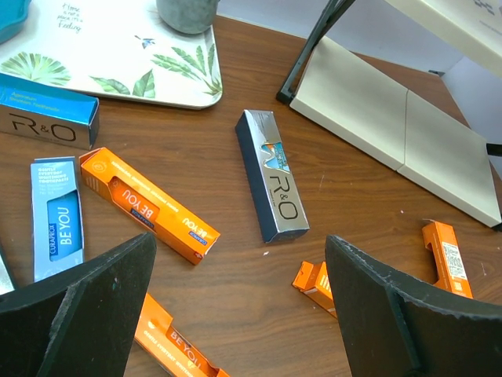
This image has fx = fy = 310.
If you guide a person facing the camera toward the orange box @ 107,174 by clock directions, with 12 straight ahead, is it closer to 3 o'clock or 9 o'clock?
(1) 3 o'clock (2) 9 o'clock
(1) 3 o'clock
Drag the orange box @ 107,174 horizontally toward the nearest side edge of the frame. Which of its sides is at the front, left or right?
(1) left (2) right
(1) left
